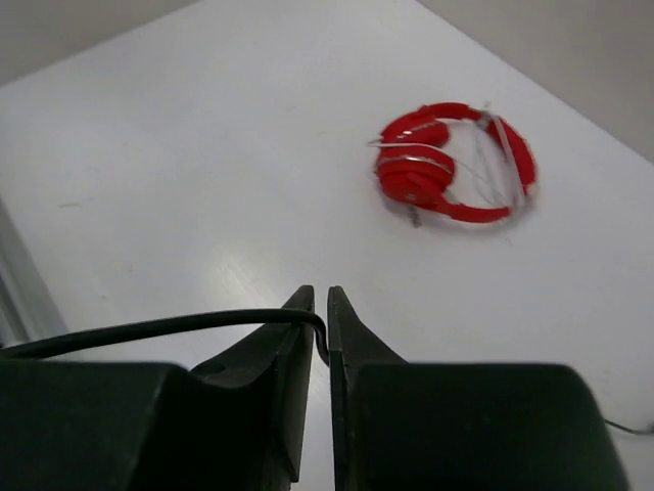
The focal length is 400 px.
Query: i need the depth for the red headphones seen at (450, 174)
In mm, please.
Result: That's 448 mm.
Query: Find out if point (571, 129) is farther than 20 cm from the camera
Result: Yes.
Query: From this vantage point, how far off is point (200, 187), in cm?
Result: Around 50.5 cm.
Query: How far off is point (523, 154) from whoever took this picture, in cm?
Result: Maybe 50.1 cm.
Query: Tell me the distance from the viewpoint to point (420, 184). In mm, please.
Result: 435 mm.
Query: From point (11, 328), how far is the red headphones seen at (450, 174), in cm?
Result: My estimate is 49.8 cm.
